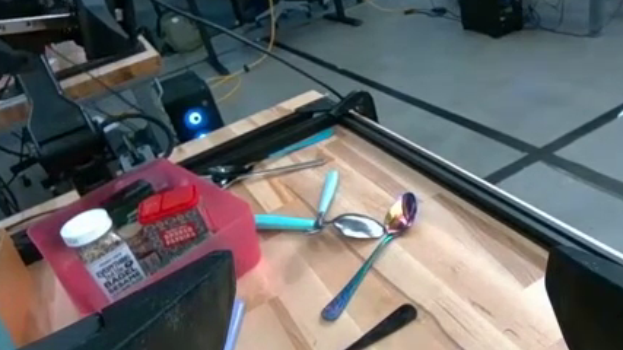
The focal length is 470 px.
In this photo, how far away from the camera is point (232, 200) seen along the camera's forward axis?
534 millimetres

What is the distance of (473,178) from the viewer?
0.535 m

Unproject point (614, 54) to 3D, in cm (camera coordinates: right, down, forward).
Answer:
(181.5, -72.2, 269.4)

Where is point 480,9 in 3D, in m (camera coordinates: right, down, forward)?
(1.267, -1.236, 3.487)

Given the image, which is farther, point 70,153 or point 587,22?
point 587,22

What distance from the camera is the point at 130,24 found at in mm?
421

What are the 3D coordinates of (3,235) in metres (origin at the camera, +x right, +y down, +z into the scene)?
(-0.372, 0.075, 0.609)

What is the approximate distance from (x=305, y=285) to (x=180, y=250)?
0.144m

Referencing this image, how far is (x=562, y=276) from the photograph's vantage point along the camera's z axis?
104 mm

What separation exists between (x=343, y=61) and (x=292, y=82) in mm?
499

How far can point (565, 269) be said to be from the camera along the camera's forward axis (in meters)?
0.103

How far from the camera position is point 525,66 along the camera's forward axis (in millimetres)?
2866

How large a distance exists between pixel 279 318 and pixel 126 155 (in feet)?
1.220

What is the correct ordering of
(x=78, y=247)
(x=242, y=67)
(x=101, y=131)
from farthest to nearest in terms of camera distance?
(x=242, y=67), (x=101, y=131), (x=78, y=247)

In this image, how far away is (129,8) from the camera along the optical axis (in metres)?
0.417

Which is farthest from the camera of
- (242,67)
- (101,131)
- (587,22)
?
(242,67)

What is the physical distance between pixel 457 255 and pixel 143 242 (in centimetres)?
33.7

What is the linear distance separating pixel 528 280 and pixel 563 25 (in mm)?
3429

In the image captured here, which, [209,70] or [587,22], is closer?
[587,22]

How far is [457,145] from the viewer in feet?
7.536

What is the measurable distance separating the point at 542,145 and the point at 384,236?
1.896 metres

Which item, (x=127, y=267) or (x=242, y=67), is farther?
(x=242, y=67)

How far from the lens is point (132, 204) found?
1.879 feet
